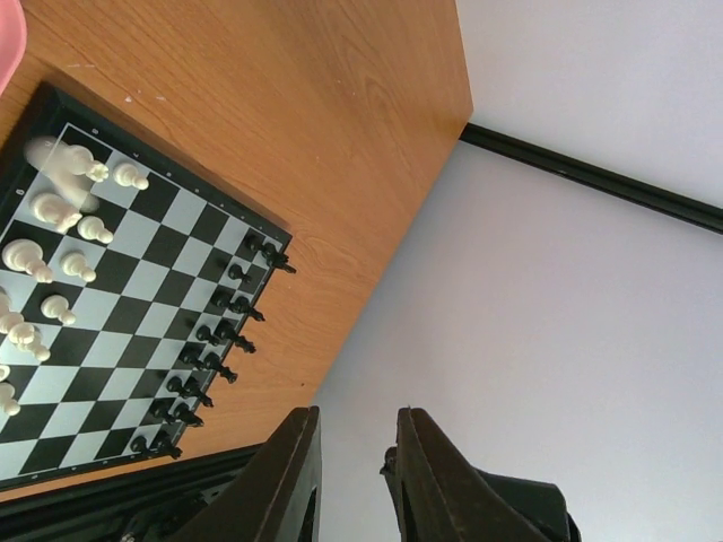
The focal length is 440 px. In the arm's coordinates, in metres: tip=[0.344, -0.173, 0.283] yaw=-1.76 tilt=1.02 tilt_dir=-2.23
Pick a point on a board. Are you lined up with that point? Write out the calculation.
Board: pixel (88, 400)
Where the gripper would land, going straight down: left of the picture
Offset right in the picture ≈ -0.021 m, ignoring height (the point only appears right of the landing spot because of the viewpoint)
Offset up in the picture ≈ -0.240 m
Picture right, in the arm's axes = (cos(yaw), sin(yaw)) = (cos(-1.76), sin(-1.76)) = (-0.188, -0.982)
Picture up, in the arm's axes = (-sin(yaw), cos(yaw)) = (0.982, -0.188)
Move = offset right × picture right + offset up × picture up = -0.021 × (-0.188, -0.982) + (-0.240) × (0.982, -0.188) = (-0.232, 0.066) m
New position = tip + move = (0.344, -0.173) + (-0.232, 0.066) = (0.112, -0.107) m
Distance to move = √((-0.232)² + 0.066²) = 0.241 m
Lined up (within 0.02 m)? 0.241 ≥ 0.02, so no
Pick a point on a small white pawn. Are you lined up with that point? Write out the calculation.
Small white pawn: pixel (92, 228)
Where the gripper would land, going straight down: left of the picture
Offset right in the picture ≈ 0.046 m
Offset up in the picture ≈ -0.098 m
Picture right, in the arm's axes = (cos(yaw), sin(yaw)) = (cos(-1.76), sin(-1.76)) = (-0.188, -0.982)
Picture up, in the arm's axes = (-sin(yaw), cos(yaw)) = (0.982, -0.188)
Move = offset right × picture right + offset up × picture up = 0.046 × (-0.188, -0.982) + (-0.098) × (0.982, -0.188) = (-0.105, -0.027) m
New position = tip + move = (0.344, -0.173) + (-0.105, -0.027) = (0.239, -0.200) m
Distance to move = √((-0.105)² + (-0.027)²) = 0.108 m
Lined up (within 0.02 m)? 0.108 ≥ 0.02, so no
